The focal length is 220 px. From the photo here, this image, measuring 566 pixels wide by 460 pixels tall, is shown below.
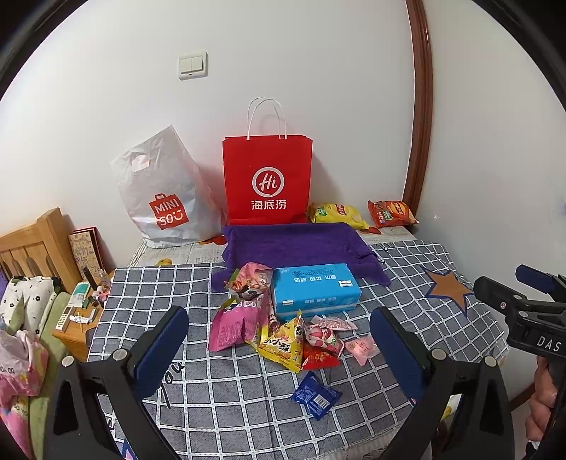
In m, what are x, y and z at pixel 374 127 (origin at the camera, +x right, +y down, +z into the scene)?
(0.330, -0.412, 0.626)

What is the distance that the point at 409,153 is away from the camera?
68.9 cm

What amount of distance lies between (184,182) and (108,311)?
0.35 metres

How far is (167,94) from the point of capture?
466 millimetres

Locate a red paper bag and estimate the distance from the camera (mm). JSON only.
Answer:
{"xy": [267, 180], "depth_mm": 555}

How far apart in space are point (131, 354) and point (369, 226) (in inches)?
29.33

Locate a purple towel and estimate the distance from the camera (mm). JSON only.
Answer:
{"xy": [297, 244], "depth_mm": 579}

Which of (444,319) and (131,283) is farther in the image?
(131,283)

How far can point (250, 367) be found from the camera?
291 millimetres

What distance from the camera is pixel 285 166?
537 mm

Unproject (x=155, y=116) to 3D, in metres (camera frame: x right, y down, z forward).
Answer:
(-0.375, -0.393, 0.495)

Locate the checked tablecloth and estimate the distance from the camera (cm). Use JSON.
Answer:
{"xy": [159, 286], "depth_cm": 42.5}

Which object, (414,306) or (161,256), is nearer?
(414,306)

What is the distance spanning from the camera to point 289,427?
8.44 inches

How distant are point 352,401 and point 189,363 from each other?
25.3 centimetres

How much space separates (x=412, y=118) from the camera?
2.007 ft

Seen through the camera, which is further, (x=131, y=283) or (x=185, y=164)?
(x=185, y=164)

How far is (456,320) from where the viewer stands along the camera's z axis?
335 millimetres

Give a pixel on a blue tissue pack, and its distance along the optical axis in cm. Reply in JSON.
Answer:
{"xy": [315, 288], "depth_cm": 36.8}

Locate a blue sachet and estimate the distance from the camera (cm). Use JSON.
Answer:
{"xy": [315, 394], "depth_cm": 24.4}

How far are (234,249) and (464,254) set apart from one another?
0.72m

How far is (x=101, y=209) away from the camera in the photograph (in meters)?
0.60

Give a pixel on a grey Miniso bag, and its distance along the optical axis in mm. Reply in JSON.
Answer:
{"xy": [166, 198], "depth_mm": 481}
